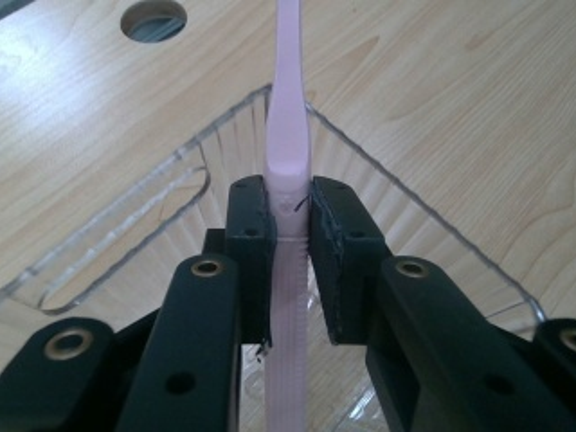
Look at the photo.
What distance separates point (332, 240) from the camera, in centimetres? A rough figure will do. 9
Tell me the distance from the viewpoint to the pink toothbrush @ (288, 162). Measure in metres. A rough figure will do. 0.10
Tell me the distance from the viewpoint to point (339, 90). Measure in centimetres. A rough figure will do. 26
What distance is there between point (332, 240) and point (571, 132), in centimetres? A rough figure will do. 24
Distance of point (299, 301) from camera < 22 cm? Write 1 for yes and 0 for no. 1
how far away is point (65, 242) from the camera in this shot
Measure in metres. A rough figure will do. 0.20
